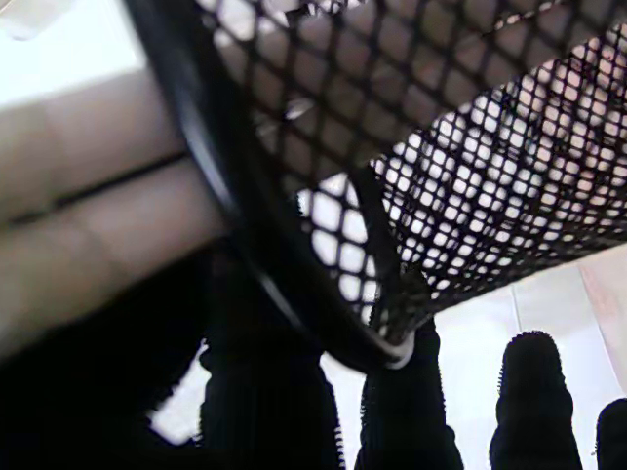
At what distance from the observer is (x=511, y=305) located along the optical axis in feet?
1.338

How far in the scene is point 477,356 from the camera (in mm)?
417

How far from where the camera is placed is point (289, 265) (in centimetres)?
5.2

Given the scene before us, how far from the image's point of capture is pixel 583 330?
0.395 meters

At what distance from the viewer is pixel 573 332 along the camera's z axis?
1.304ft

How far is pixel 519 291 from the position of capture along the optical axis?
405 millimetres
